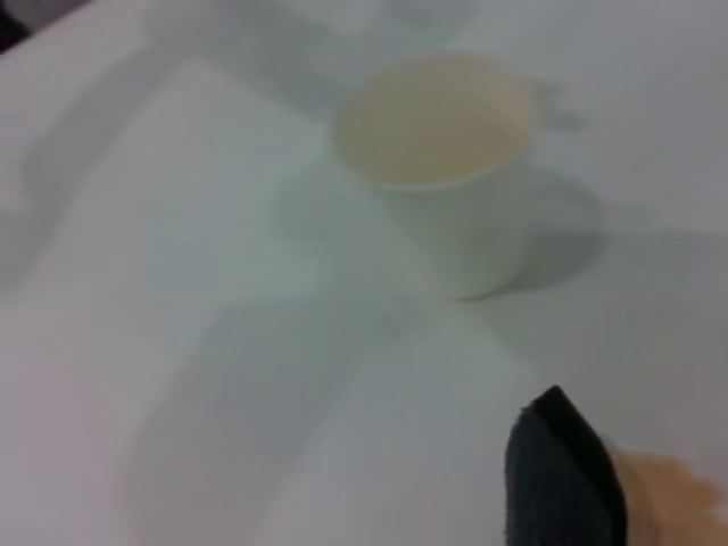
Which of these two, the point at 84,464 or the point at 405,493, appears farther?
the point at 84,464

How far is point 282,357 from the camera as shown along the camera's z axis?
0.311 meters

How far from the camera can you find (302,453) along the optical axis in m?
0.283

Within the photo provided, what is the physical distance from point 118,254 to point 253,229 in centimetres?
7.9

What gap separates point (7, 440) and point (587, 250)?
28.1cm

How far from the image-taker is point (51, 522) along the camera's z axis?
296 mm

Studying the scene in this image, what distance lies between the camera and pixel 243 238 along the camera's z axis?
36.0 cm

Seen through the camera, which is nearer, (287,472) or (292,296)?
(287,472)

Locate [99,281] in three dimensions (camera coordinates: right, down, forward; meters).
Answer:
(-0.145, 0.004, 0.370)

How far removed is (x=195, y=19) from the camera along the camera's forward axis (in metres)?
0.493

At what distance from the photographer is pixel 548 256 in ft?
0.998

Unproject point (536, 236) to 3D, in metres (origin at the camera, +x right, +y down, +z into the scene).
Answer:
(0.074, -0.018, 0.312)

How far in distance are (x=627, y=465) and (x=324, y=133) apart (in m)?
0.237

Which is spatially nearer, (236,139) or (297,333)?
(297,333)

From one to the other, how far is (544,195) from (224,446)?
7.22 inches

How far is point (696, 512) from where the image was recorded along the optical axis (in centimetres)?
23.2

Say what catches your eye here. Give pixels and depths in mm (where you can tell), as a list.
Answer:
- cup (443, 159)
- rag (563, 479)
- stains (670, 493): 237 mm

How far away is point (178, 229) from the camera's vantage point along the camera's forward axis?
0.377 m
